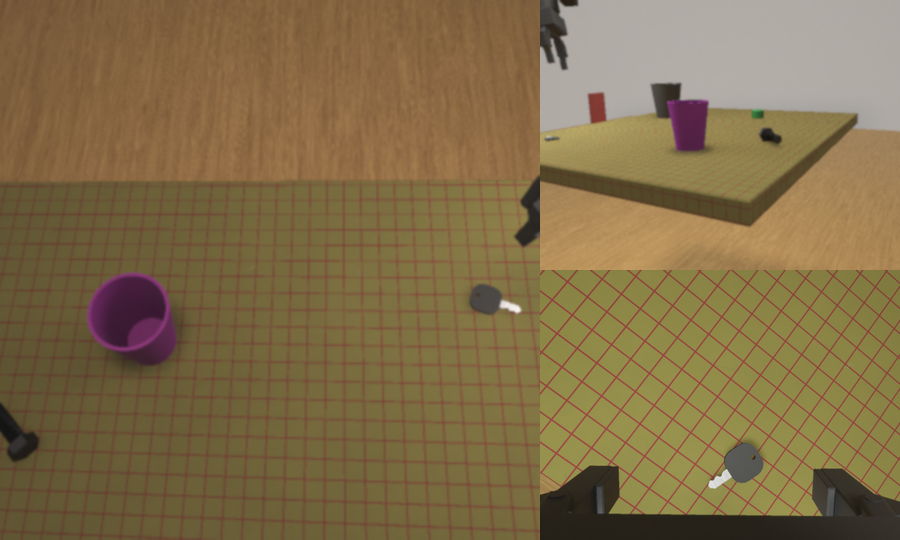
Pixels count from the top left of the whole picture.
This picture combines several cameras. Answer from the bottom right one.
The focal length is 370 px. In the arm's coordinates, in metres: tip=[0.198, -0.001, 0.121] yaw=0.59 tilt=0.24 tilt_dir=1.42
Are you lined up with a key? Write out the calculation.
Key: pixel (739, 465)
Spot straight below the gripper: (684, 444)
Offset right in the image ≈ 0.042 m
Offset up in the image ≈ -0.016 m
Image right, in the arm's axes = (cos(yaw), sin(yaw)) = (cos(0.59), sin(0.59)) = (0.831, 0.556)
Image up, in the arm's axes = (-sin(yaw), cos(yaw)) = (-0.556, 0.831)
Move = offset right × image right + offset up × image up = 0.042 × (0.831, 0.556) + (-0.016) × (-0.556, 0.831) = (0.044, 0.010) m
Target = tip + move = (0.198, -0.001) + (0.044, 0.010) = (0.242, 0.009) m
Distance to move = √(0.044² + 0.010²) = 0.045 m
Lined up (within 0.02 m)? 0.045 ≥ 0.02, so no
